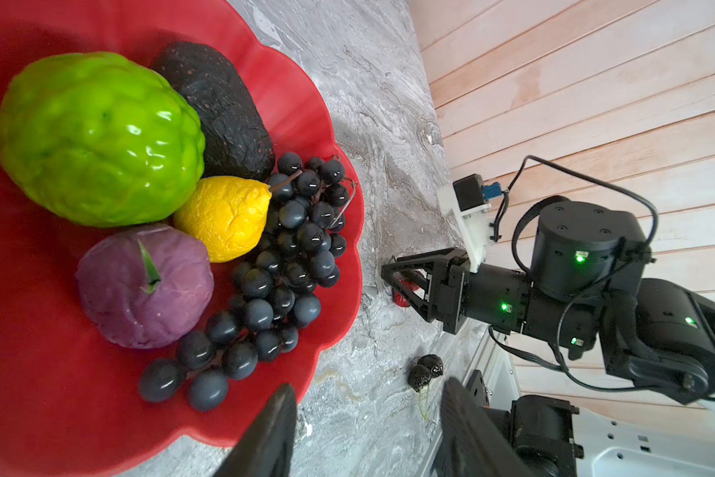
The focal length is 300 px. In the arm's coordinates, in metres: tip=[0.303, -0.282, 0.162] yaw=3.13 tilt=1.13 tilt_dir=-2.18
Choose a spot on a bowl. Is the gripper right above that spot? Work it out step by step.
Bowl: pixel (51, 415)
Going straight down, the gripper lands at: (216, 383)
Gap right in the picture ≈ -0.058 m
Gap up in the picture ≈ -0.008 m
Picture right, in the arm's axes = (cos(yaw), sin(yaw)) = (cos(3.13), sin(3.13)) = (-1.000, 0.012)
Picture up, in the arm's axes = (-sin(yaw), cos(yaw)) = (-0.012, -1.000)
Move = gap right × picture right + gap up × picture up = -0.058 × (-1.000, 0.012) + (-0.008) × (-0.012, -1.000) = (0.058, 0.007) m
Goal = tip + move = (0.303, -0.282) + (0.058, 0.007) = (0.361, -0.275) m
Length of the move = √(0.058² + 0.007²) = 0.058 m
Lined up (within 0.02 m)? 0.058 ≥ 0.02, so no
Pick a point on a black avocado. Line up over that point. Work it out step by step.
Black avocado: pixel (198, 72)
Going straight down, the gripper lands at: (216, 383)
Gap right in the picture ≈ -0.046 m
Gap up in the picture ≈ 0.150 m
Picture right, in the arm's axes = (cos(yaw), sin(yaw)) = (cos(3.13), sin(3.13)) = (-1.000, 0.012)
Picture up, in the arm's axes = (-sin(yaw), cos(yaw)) = (-0.012, -1.000)
Move = gap right × picture right + gap up × picture up = -0.046 × (-1.000, 0.012) + 0.150 × (-0.012, -1.000) = (0.044, -0.151) m
Goal = tip + move = (0.303, -0.282) + (0.044, -0.151) = (0.347, -0.433) m
Length of the move = √(0.044² + (-0.151)²) = 0.157 m
Lined up already (within 0.02 m)? 0.157 ≥ 0.02, so no
